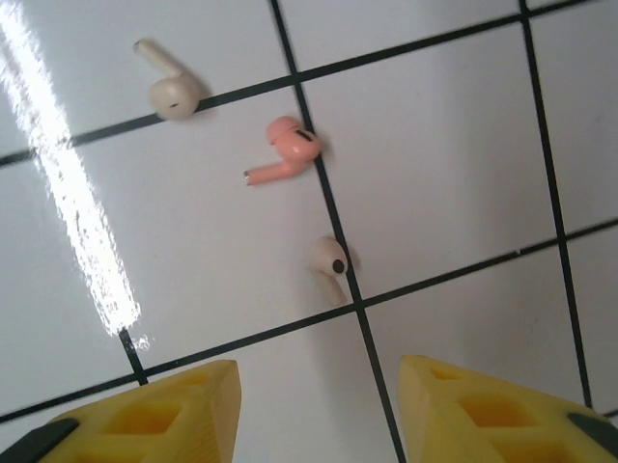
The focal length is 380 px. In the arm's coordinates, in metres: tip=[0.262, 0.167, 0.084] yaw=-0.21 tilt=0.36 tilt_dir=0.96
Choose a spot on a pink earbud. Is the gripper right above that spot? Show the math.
Pink earbud: pixel (296, 145)
Going straight down, the gripper lands at: (290, 293)
Offset right in the picture ~ 0.003 m
Offset up in the picture ~ 0.062 m
Picture right, in the arm's axes = (cos(yaw), sin(yaw)) = (cos(-0.21), sin(-0.21)) = (0.978, -0.208)
Picture up, in the arm's axes = (-sin(yaw), cos(yaw)) = (0.208, 0.978)
Move = offset right * picture right + offset up * picture up = 0.003 * (0.978, -0.208) + 0.062 * (0.208, 0.978) = (0.016, 0.060) m
Goal = tip + move = (0.262, 0.167) + (0.016, 0.060) = (0.278, 0.227) m
Length of the move = sqrt(0.016**2 + 0.060**2) = 0.062 m
Lined up (within 0.02 m)? 0.062 >= 0.02, so no
